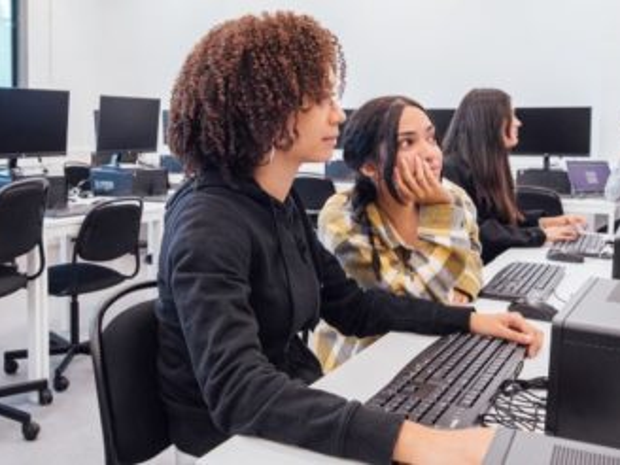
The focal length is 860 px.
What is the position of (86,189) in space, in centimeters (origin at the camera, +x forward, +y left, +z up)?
(412, 108, 21)

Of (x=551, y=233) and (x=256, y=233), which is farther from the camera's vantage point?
(x=551, y=233)

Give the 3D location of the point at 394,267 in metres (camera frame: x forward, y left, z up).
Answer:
(1.69, -0.16, -0.07)

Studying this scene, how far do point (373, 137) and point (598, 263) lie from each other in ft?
2.89

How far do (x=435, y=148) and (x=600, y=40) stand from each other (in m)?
4.00

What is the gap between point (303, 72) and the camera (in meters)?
1.19

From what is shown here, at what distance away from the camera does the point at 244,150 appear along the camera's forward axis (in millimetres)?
1189

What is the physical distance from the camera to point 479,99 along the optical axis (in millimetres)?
2930

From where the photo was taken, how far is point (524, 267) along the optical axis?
212 centimetres

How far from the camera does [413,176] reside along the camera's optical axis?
1.69 meters

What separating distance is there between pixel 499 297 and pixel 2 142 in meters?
2.15

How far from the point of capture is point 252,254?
1146 millimetres

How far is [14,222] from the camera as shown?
8.64 feet

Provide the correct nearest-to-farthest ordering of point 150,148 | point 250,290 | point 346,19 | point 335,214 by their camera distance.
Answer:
1. point 250,290
2. point 335,214
3. point 150,148
4. point 346,19

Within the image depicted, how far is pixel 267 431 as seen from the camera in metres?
0.92

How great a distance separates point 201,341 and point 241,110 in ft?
1.11

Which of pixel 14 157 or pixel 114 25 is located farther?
pixel 114 25

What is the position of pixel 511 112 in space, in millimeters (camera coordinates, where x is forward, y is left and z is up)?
(2901, -673, 402)

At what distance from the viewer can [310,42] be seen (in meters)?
1.21

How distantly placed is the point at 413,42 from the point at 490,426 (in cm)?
523

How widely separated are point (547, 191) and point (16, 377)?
87.7 inches

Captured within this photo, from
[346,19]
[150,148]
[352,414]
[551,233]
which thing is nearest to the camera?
[352,414]

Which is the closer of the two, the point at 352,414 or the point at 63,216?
the point at 352,414
